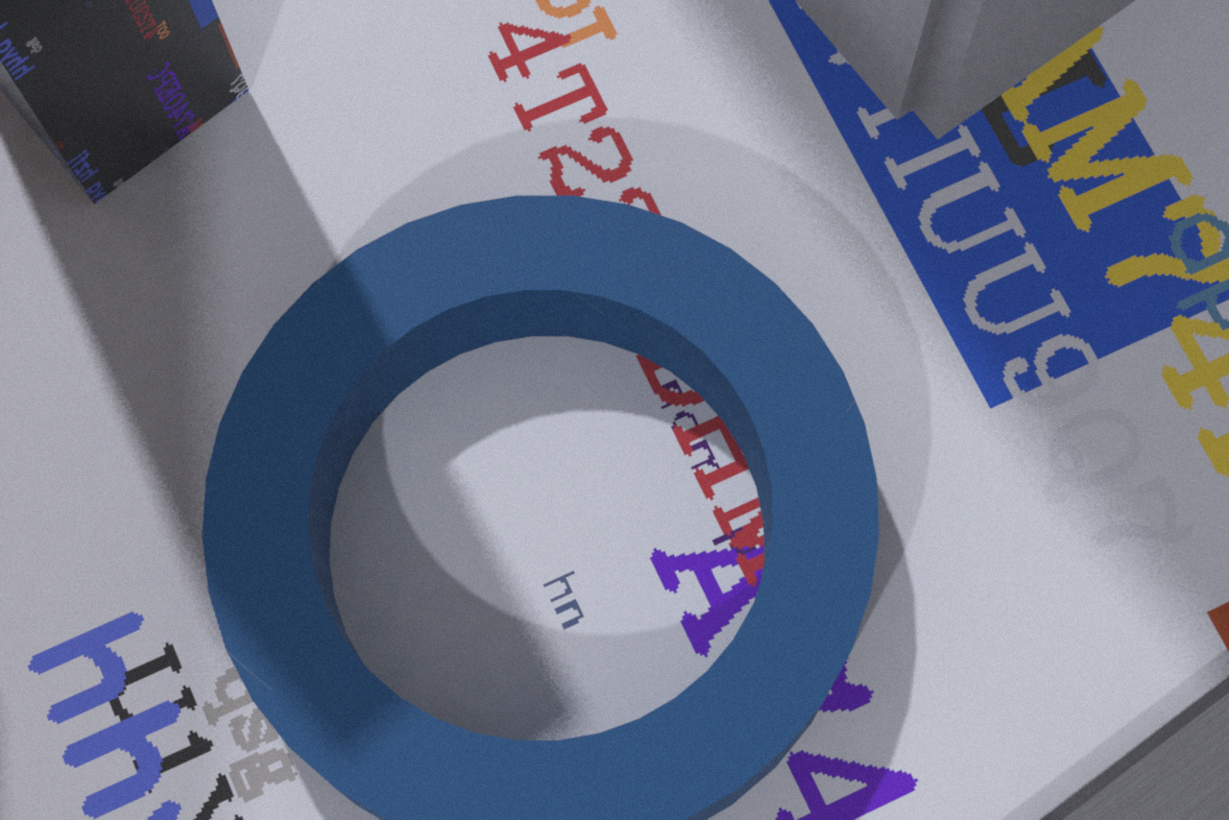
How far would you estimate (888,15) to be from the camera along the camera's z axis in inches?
13.98

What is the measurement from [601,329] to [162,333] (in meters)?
0.08

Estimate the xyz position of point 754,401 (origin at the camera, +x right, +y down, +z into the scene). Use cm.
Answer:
(2.3, -0.1, 34.0)

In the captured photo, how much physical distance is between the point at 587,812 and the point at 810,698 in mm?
40

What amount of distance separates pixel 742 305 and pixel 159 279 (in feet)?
0.35

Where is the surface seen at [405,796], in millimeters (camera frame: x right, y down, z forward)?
(-33, 61, 321)

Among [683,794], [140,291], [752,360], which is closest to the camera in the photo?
[683,794]

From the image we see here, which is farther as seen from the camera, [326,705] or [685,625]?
[685,625]

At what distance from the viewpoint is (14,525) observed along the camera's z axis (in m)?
0.36

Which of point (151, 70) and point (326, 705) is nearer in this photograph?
point (326, 705)

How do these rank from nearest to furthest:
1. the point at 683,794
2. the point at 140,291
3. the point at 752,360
the point at 683,794 → the point at 752,360 → the point at 140,291

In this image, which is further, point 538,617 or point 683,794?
point 538,617

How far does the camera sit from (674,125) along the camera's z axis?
0.38m

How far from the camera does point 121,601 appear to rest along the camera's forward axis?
0.36 meters

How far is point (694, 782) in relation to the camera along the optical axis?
0.32 metres

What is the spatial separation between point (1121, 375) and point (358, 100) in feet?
0.49

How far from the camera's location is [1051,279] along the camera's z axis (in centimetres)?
37.1

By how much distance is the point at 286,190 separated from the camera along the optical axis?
1.240 ft

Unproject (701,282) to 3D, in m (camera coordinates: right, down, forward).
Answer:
(0.015, -0.021, 0.346)

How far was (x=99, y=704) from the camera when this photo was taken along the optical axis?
0.35 m

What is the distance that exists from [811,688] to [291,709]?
8.3 centimetres

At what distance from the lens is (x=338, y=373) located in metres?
0.34

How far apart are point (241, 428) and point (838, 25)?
0.13 m
